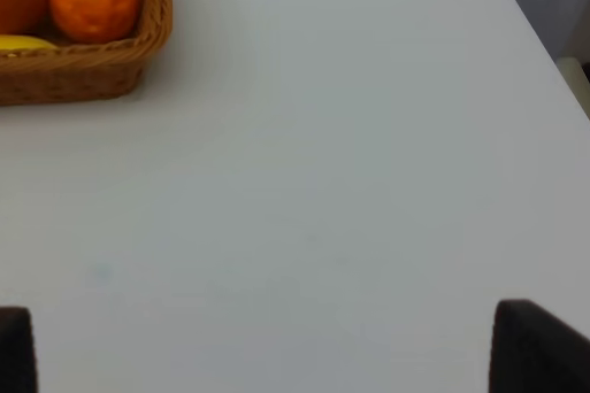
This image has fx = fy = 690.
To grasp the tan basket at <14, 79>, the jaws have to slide left.
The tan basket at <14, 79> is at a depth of 18.6 inches.
